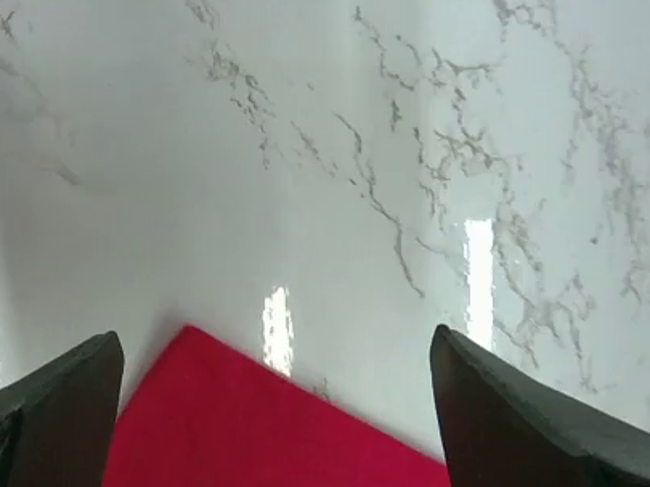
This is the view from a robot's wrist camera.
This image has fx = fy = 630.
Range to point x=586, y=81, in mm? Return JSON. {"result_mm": 236}
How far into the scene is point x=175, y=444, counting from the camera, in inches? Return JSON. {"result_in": 7.6}
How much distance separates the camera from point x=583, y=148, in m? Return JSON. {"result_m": 0.240}
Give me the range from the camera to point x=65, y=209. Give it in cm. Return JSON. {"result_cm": 17.5}
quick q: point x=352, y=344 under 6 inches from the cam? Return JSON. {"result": false}
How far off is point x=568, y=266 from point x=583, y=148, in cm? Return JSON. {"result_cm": 4.4}
